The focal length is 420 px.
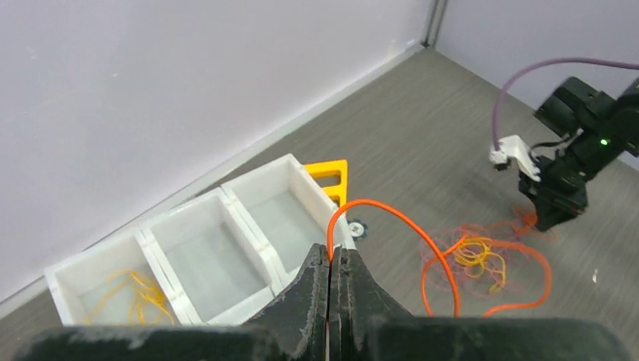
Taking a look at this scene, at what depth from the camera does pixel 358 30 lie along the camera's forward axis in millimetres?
832

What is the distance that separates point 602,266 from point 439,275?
0.897ft

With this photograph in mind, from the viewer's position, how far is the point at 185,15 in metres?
0.55

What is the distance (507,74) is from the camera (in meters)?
0.93

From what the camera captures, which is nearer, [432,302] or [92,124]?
[92,124]

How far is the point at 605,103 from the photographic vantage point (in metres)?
0.52

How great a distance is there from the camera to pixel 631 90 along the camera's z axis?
47.2cm

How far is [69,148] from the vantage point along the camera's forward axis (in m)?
0.55

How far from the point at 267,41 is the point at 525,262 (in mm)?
538

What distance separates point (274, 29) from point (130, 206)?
0.36 m

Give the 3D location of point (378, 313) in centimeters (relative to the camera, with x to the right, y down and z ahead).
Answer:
(1.2, 2.7, 8.3)

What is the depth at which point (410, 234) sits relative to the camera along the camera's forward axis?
675 millimetres

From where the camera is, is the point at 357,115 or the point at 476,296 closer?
the point at 476,296

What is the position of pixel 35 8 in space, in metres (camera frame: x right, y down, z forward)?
(-0.278, -0.169, 0.435)

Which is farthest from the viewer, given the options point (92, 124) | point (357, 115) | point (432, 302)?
point (357, 115)

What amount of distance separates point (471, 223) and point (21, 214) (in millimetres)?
651

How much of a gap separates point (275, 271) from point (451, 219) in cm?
31.6

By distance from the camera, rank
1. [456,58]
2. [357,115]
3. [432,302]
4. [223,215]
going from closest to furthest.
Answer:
[432,302] → [223,215] → [357,115] → [456,58]

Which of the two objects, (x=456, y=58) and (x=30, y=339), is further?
(x=456, y=58)

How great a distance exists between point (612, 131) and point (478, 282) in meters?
0.28

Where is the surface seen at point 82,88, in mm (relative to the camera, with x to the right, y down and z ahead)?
(-278, -108, 514)

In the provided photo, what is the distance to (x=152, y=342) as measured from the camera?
0.108 feet

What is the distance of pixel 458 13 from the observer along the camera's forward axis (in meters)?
0.94
